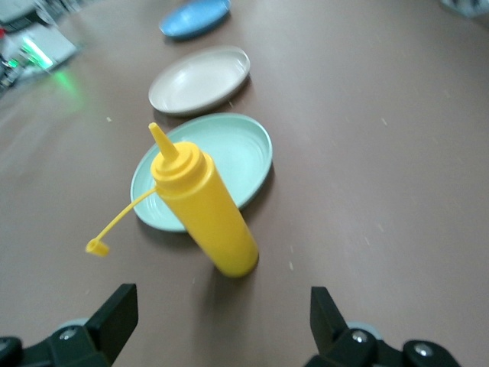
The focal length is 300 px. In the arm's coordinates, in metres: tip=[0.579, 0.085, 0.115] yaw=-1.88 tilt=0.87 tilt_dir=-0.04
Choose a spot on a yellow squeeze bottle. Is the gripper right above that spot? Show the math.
Yellow squeeze bottle: at (191, 186)
Spot straight below the gripper: (275, 342)
Offset right in the picture ≈ -0.022 m
Offset up in the picture ≈ 0.069 m
Picture right, in the arm's axes = (cos(yaw), sin(yaw)) = (cos(-1.88), sin(-1.88)) = (-0.304, -0.953)
Picture up, in the arm's axes = (-sin(yaw), cos(yaw)) = (0.953, -0.304)
Move = offset right × picture right + offset up × picture up = -0.022 × (-0.304, -0.953) + 0.069 × (0.953, -0.304) = (0.072, 0.000) m
New position = tip + move = (0.579, 0.085) + (0.072, 0.000) = (0.651, 0.085) m
Distance to move = √(0.072² + 0.000²) = 0.072 m
Lined up (within 0.02 m)? 0.072 ≥ 0.02, so no
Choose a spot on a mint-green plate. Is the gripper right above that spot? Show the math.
Mint-green plate: at (238, 143)
Spot straight below the gripper: (275, 342)
Offset right in the picture ≈ -0.032 m
Offset up in the picture ≈ 0.258 m
Picture right, in the arm's axes = (cos(yaw), sin(yaw)) = (cos(-1.88), sin(-1.88)) = (-0.304, -0.953)
Picture up, in the arm's axes = (-sin(yaw), cos(yaw)) = (0.953, -0.304)
Move = offset right × picture right + offset up × picture up = -0.032 × (-0.304, -0.953) + 0.258 × (0.953, -0.304) = (0.256, -0.048) m
New position = tip + move = (0.579, 0.085) + (0.256, -0.048) = (0.835, 0.037) m
Distance to move = √(0.256² + (-0.048)²) = 0.260 m
Lined up (within 0.02 m)? 0.260 ≥ 0.02, so no
